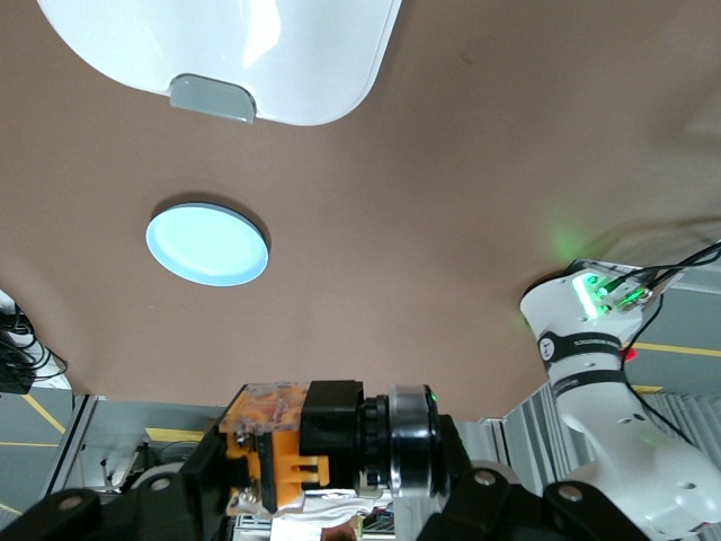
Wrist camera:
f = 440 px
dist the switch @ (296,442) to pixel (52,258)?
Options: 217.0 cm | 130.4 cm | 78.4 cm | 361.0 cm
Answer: 78.4 cm
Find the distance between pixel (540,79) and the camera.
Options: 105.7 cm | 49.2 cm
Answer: 49.2 cm
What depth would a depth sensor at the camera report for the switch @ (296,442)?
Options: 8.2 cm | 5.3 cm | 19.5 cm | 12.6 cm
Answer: 12.6 cm
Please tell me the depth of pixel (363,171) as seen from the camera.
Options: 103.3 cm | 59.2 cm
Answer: 59.2 cm
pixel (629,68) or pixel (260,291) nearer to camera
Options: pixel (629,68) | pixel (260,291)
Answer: pixel (629,68)
